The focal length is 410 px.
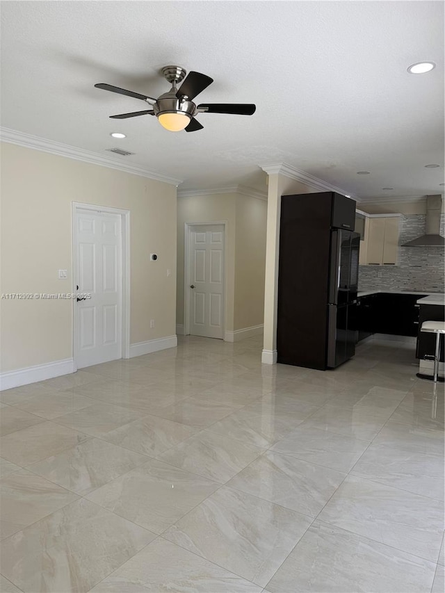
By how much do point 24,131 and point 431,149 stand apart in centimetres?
431

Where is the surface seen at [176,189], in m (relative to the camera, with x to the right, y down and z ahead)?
(-0.74, -1.72, 6.62)

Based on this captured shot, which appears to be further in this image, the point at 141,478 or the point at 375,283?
the point at 375,283

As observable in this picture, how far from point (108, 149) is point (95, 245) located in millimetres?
1254

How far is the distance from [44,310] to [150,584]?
11.7 feet

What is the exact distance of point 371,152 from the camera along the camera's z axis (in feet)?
15.3

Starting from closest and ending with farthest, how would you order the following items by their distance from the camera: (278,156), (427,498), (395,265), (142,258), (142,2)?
(142,2), (427,498), (278,156), (142,258), (395,265)

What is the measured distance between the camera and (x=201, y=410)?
155 inches

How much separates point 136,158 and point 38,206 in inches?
54.6

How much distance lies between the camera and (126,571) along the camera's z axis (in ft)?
6.23

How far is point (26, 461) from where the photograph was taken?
291 cm

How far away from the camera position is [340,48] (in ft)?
7.95

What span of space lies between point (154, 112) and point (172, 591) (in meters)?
2.86

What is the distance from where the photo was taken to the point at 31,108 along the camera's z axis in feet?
11.7

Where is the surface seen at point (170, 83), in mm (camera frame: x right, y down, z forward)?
(-383, -1551, 2994)

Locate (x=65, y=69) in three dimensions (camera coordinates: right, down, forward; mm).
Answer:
(-1069, -1545, 2801)

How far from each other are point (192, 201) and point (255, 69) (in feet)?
16.2

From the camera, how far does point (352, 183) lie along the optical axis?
6.70 metres

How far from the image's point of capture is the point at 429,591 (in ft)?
5.98

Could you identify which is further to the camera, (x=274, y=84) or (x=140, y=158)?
(x=140, y=158)

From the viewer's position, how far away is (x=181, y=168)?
574 centimetres

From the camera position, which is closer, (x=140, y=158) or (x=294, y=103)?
(x=294, y=103)

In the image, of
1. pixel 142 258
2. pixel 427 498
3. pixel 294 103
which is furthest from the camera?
pixel 142 258
